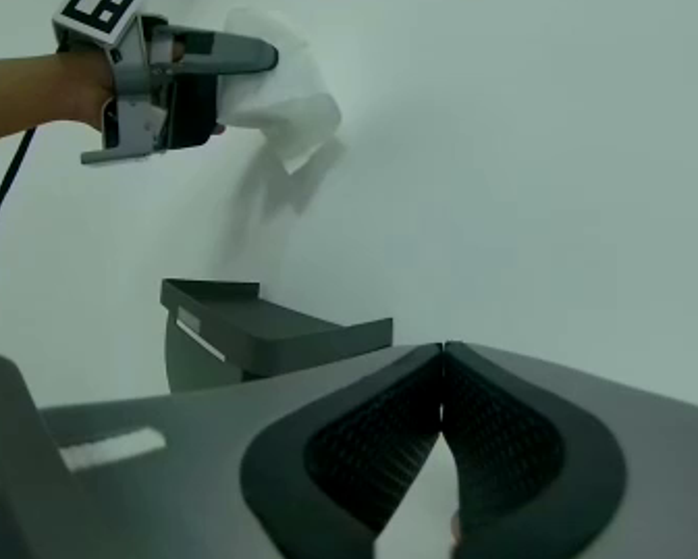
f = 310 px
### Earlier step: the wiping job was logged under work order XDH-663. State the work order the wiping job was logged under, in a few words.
Work order XDH-663

### Need depth of the point at (302, 119) from the camera. Use mm.
270 mm

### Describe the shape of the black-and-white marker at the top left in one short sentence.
It is a flat, four-sided panel that is partly cut off by the frame.

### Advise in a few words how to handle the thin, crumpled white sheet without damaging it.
Pinch gently; avoid tearing it.

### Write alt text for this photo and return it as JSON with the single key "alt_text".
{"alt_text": "A hand wearing a grey gripper device holds a crumpled white sheet against a pale surface, with dark gripper jaws in the foreground."}

